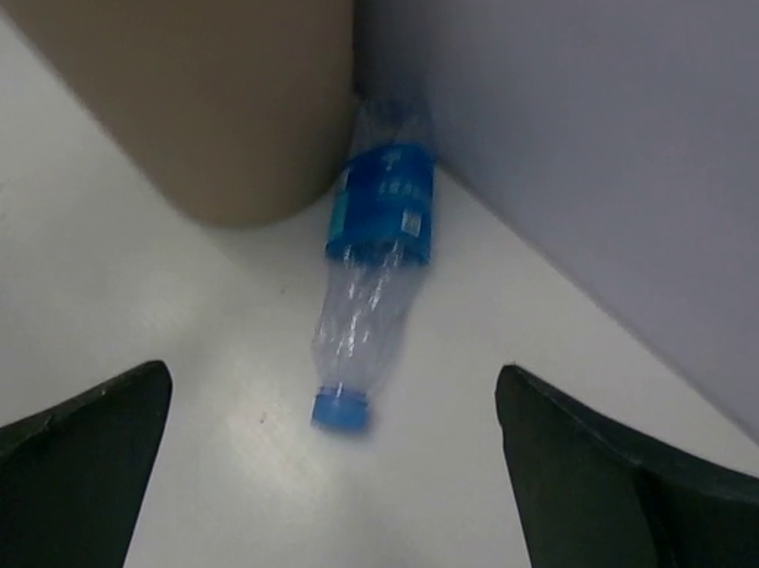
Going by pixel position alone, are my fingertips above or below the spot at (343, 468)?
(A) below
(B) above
(B) above
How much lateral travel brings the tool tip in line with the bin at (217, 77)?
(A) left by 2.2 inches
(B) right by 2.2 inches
(A) left by 2.2 inches
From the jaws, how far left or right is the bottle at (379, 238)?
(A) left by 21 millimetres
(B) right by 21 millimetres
(B) right by 21 millimetres
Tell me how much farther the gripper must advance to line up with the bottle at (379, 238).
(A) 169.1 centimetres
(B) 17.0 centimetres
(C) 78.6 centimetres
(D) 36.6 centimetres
(B) 17.0 centimetres
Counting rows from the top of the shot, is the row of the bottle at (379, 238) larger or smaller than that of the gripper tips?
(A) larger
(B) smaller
(B) smaller
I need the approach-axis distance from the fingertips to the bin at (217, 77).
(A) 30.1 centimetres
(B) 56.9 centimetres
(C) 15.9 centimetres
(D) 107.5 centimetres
(C) 15.9 centimetres
